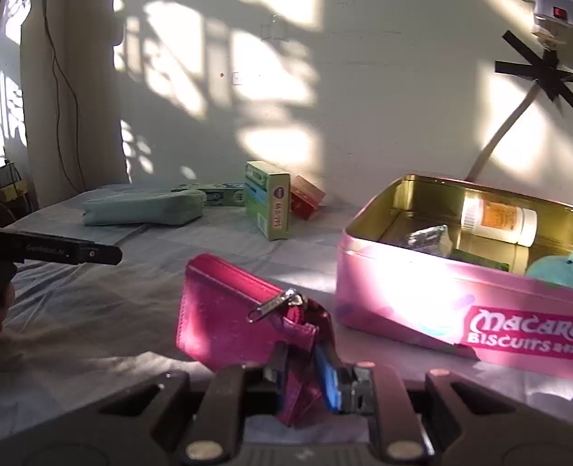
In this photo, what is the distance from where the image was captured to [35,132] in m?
0.702

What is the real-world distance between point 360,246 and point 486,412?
16.8cm

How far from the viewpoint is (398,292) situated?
219 millimetres

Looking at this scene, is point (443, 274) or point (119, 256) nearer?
point (443, 274)

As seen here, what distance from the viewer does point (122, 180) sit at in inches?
30.78

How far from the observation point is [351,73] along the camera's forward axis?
488 millimetres

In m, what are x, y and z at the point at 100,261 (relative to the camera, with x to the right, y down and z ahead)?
(-0.171, 0.022, 0.279)

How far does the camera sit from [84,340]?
0.790 feet

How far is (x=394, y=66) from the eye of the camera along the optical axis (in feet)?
1.496

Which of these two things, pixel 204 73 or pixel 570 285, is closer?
pixel 570 285

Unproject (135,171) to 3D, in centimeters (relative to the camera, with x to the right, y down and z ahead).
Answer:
(-36.2, -15.4, 75.3)

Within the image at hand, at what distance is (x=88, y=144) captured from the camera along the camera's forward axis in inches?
31.10

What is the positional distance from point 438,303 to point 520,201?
324 mm

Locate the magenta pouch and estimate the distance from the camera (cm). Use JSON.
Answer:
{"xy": [233, 317], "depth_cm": 15.9}

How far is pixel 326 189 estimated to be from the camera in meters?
0.580

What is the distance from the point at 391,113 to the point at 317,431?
0.461m

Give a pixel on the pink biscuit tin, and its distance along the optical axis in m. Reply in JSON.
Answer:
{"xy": [502, 322], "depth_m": 0.186}

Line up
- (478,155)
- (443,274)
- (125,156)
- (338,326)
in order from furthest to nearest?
(125,156) > (478,155) > (338,326) > (443,274)

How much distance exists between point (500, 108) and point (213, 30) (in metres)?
0.506
